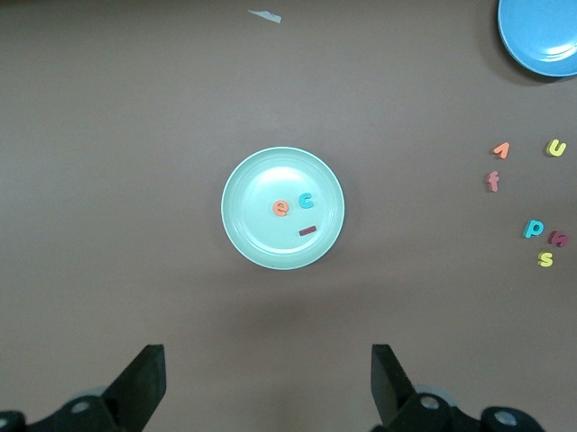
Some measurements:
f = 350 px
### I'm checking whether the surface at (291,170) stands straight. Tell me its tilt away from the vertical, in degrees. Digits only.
84

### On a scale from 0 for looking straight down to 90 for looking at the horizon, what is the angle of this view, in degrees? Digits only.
5

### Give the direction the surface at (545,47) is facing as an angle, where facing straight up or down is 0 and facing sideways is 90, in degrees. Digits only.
1

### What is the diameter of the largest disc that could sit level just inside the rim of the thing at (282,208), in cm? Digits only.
18.5

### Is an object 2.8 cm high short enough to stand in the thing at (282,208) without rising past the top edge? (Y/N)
N

